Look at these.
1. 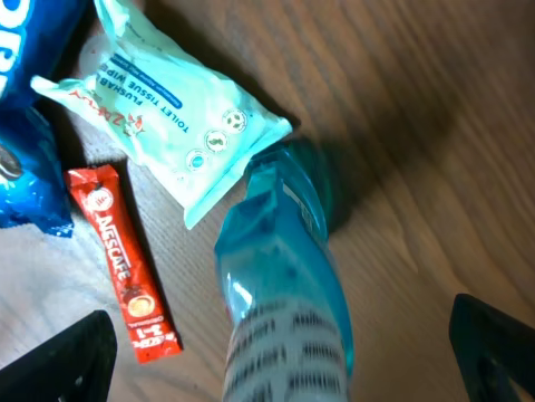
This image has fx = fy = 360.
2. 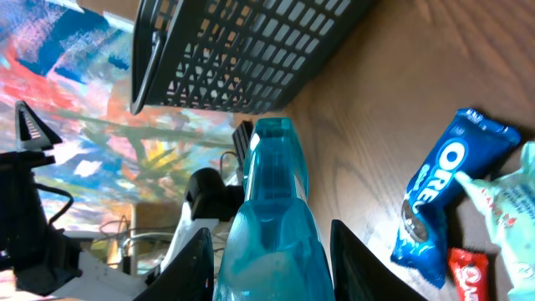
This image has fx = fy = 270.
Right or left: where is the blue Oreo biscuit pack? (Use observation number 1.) left
